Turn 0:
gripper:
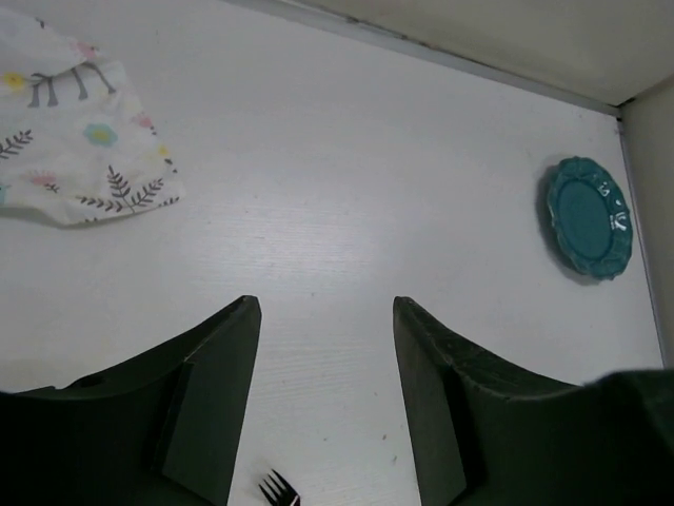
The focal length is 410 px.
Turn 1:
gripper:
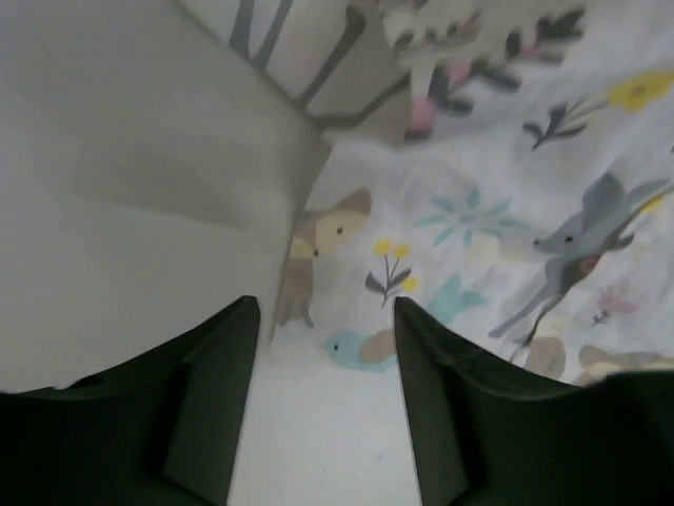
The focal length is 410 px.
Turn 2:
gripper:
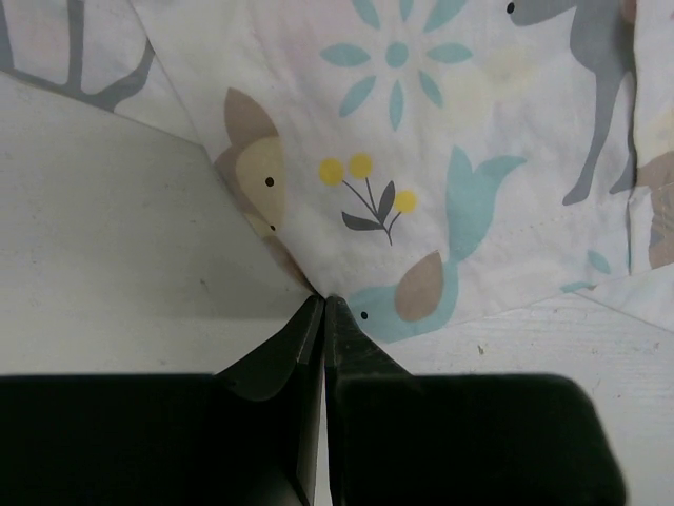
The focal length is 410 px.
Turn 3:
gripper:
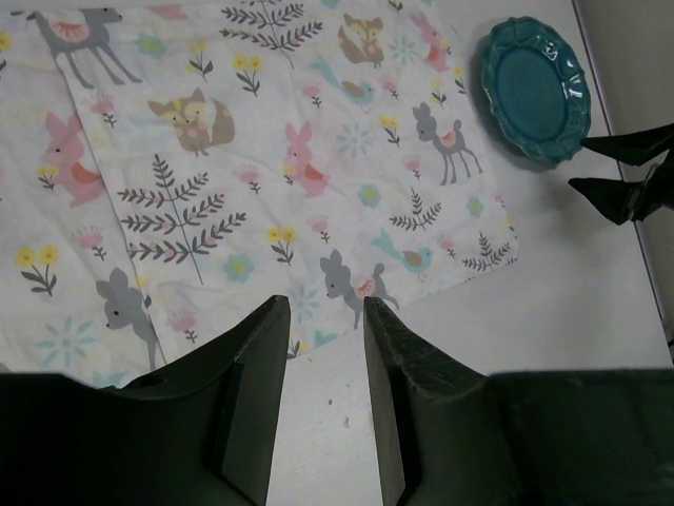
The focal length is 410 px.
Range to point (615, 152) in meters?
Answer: Approx. 0.479 m.
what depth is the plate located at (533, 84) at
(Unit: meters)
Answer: Approx. 0.567 m.
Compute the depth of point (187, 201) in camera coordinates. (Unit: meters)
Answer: Approx. 0.362 m.
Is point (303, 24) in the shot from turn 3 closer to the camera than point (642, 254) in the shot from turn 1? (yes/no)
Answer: No.
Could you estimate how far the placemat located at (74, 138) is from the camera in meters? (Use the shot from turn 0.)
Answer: Approx. 0.366 m.
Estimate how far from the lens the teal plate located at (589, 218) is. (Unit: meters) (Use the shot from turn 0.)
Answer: Approx. 0.671 m.
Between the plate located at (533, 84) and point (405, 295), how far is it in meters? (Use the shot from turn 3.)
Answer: Approx. 0.363 m.
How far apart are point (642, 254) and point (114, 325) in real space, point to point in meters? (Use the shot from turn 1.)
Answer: Approx. 0.239 m.
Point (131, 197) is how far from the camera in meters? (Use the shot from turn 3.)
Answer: Approx. 0.342 m.
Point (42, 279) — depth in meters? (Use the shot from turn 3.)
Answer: Approx. 0.313 m.
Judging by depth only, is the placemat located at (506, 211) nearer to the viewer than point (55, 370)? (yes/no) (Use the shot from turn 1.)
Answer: Yes.
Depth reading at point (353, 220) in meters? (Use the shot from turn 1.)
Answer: Approx. 0.167 m.
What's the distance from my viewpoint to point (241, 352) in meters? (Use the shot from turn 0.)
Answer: Approx. 0.123 m.
